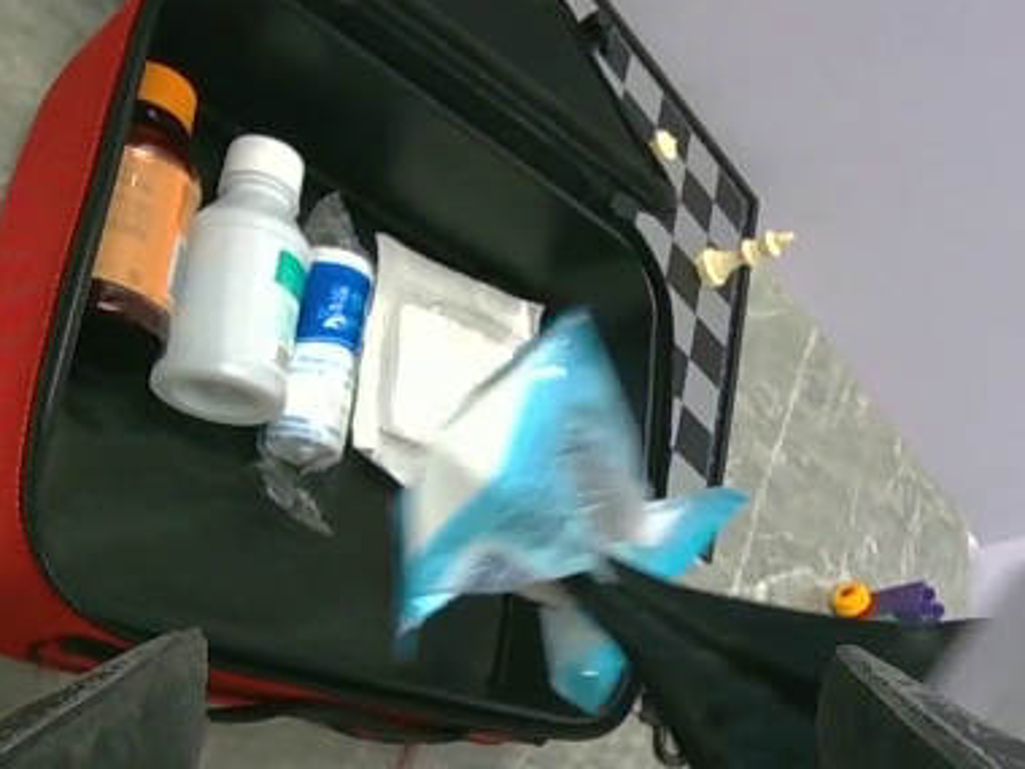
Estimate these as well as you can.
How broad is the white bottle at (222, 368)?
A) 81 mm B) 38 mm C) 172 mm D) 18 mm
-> B)
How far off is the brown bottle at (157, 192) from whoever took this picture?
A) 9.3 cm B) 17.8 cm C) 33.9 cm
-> C)
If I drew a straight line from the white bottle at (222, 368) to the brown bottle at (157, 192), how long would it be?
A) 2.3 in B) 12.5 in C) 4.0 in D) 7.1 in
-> A)
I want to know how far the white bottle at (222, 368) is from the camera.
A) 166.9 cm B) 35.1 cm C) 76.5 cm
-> B)
